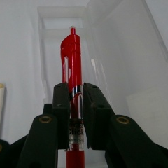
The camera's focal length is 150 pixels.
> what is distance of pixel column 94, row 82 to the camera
20.5cm
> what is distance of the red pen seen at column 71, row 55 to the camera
9.9cm
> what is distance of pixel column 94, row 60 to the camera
21.8cm
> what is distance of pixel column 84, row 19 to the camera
24.3cm
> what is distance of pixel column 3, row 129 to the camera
15.8cm
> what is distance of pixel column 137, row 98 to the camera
15.5cm
